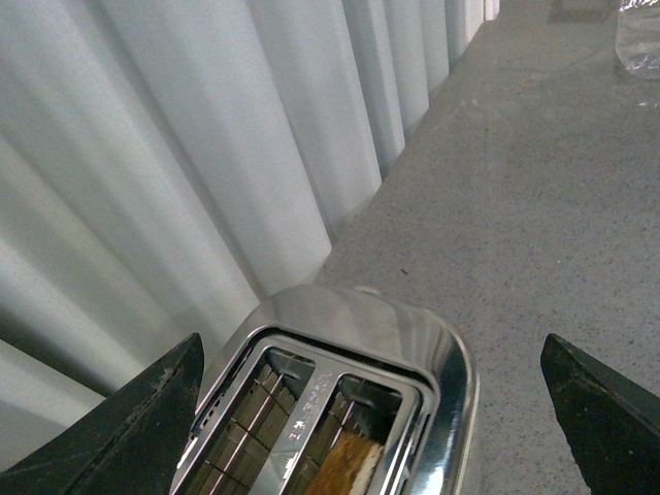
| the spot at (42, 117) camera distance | 27.9 centimetres |
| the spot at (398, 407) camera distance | 21.5 centimetres |
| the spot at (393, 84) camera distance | 59.2 centimetres |
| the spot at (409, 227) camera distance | 55.0 centimetres |
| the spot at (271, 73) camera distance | 37.9 centimetres |
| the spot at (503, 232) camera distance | 49.6 centimetres |
